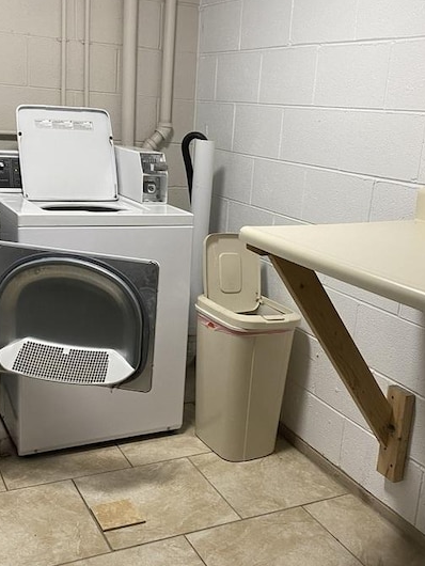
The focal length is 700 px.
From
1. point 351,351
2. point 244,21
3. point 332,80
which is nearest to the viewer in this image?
point 351,351

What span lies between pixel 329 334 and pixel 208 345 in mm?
790

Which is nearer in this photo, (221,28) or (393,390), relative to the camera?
(393,390)

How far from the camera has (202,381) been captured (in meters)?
2.88

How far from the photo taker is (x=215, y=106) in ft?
11.5

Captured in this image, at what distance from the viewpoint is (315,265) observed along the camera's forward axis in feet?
5.33

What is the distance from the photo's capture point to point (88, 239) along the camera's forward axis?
8.60 ft

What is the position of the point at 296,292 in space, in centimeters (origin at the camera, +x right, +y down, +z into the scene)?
(24, 3, 200)

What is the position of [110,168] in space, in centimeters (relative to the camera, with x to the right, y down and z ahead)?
(-45, -50, 310)

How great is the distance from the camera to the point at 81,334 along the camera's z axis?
8.39 ft

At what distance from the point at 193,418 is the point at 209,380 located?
16.7 inches

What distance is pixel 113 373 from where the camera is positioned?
241cm

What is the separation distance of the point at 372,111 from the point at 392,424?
3.52 feet

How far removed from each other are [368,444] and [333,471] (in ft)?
0.87

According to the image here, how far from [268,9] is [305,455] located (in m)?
1.90

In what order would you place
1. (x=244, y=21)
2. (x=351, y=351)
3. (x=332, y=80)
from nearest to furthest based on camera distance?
(x=351, y=351) < (x=332, y=80) < (x=244, y=21)

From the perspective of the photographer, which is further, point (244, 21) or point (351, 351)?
point (244, 21)

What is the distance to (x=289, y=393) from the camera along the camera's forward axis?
9.81ft

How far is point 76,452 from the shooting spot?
2802 mm

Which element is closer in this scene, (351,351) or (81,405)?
(351,351)

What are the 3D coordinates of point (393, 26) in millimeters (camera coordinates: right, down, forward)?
(595, -843, 2302)

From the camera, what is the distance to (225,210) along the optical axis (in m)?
3.45

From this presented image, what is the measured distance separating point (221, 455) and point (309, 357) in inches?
21.1
